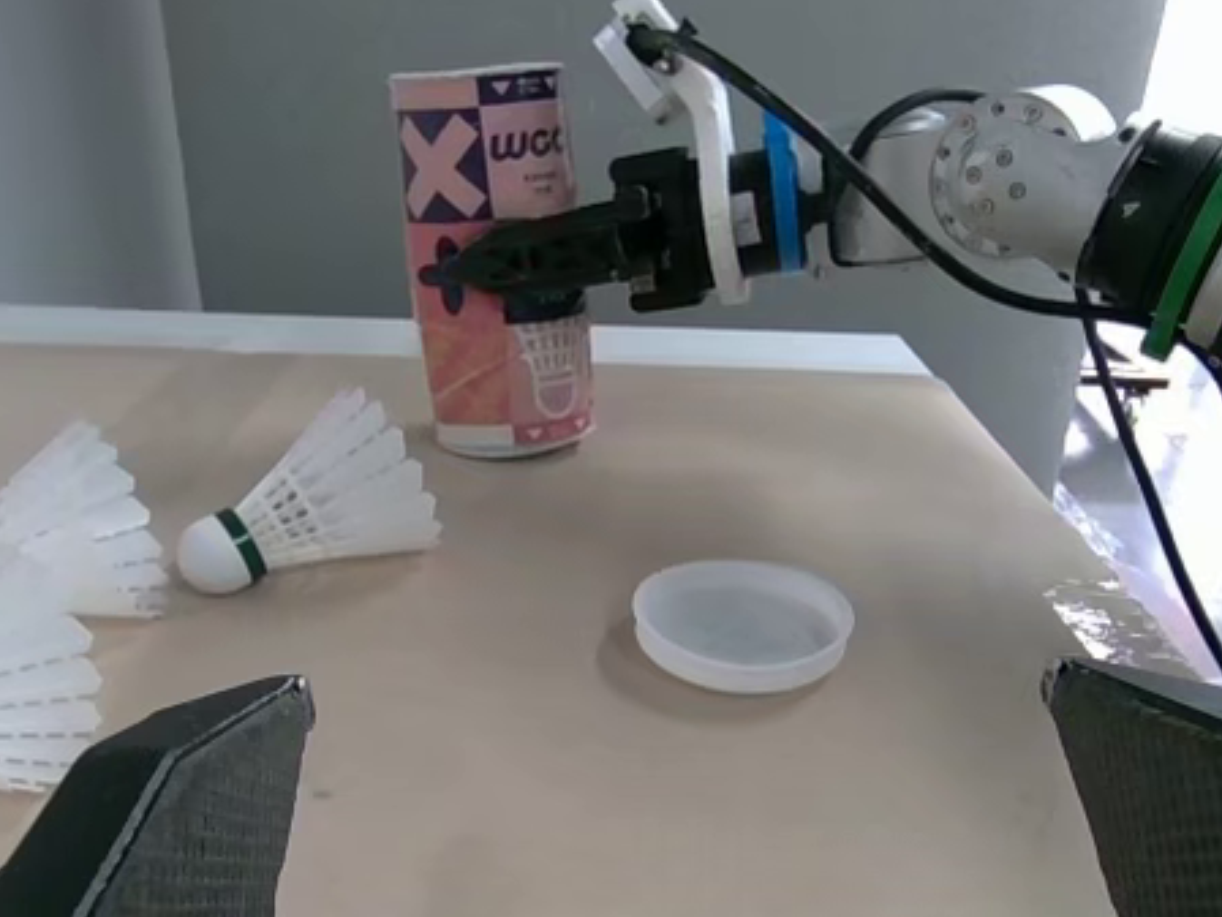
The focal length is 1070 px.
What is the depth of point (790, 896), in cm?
23.2
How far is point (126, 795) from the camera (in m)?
0.07
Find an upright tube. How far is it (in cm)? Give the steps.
Position in the image: (496, 371)
Opposite edges: (474, 69), (514, 456)
Apparent span = sqrt((514 - 474)^2 + (456 - 69)^2) = 389 px
True span ≈ 15.2 cm
Distance from the camera = focal length * true span / apparent span = 1070 * 15.2 / 389 = 41.8 cm
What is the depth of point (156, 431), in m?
0.49
